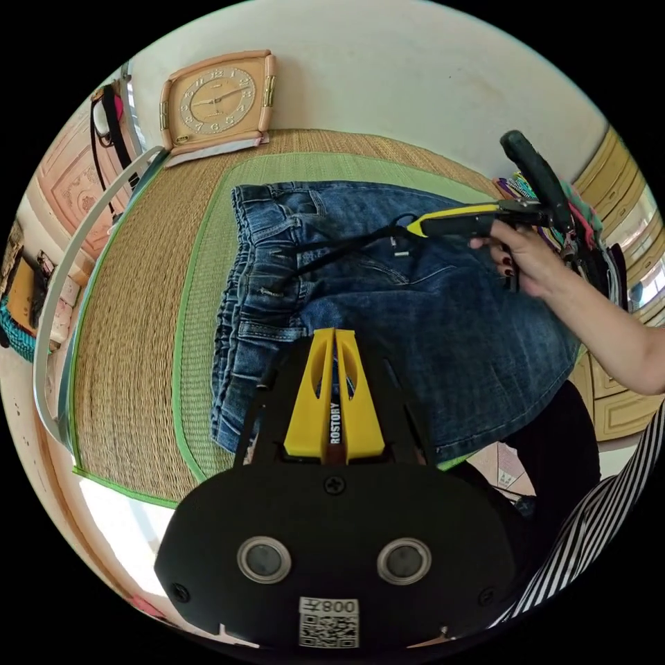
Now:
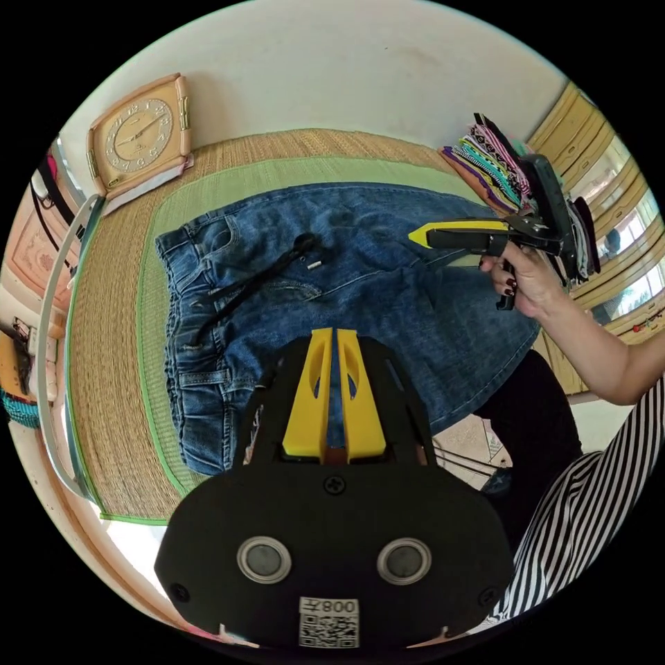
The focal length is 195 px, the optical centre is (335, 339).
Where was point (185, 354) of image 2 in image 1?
[260, 298]
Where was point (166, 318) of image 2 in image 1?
[230, 264]
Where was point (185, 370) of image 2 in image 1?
[251, 318]
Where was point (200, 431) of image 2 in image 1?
[251, 395]
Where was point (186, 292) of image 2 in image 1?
[264, 243]
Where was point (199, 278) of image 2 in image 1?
[283, 233]
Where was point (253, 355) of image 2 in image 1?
[339, 314]
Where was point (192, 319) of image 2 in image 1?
[270, 268]
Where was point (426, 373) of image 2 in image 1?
[492, 377]
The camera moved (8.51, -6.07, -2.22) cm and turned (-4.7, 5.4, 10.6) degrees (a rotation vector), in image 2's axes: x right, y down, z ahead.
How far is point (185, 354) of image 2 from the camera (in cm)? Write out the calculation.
Match in image 1: (260, 298)
Lens distortion: too large to triangulate
Depth ≈ 20.4 cm
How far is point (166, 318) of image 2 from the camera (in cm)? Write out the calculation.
Match in image 1: (230, 264)
Lens distortion: too large to triangulate
Depth ≈ 25.5 cm
